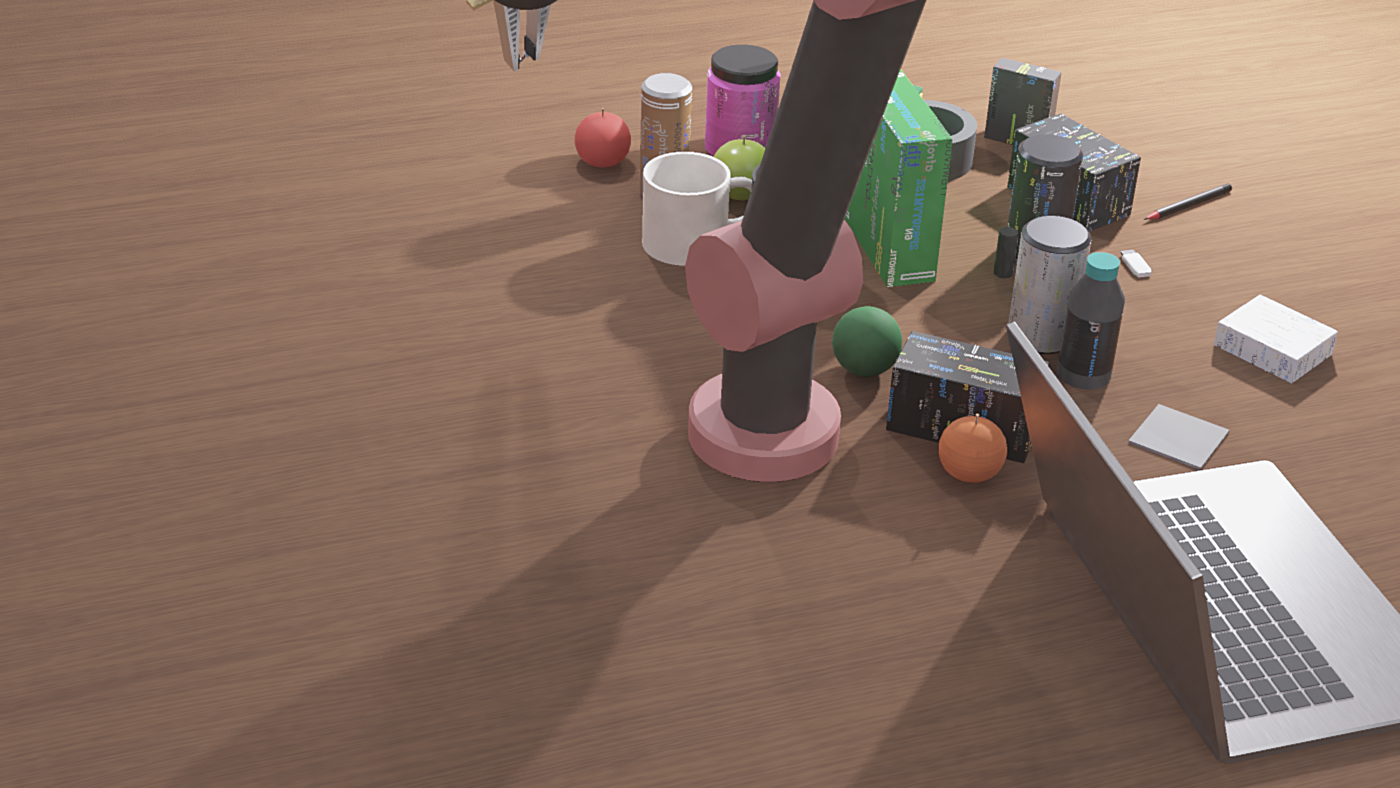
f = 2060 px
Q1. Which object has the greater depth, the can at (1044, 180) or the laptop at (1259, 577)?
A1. The can.

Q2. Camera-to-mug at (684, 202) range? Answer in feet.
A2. ~6.8 feet.

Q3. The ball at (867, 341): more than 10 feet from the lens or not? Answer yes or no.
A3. No.

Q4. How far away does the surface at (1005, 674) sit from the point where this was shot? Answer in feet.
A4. ~5.4 feet.

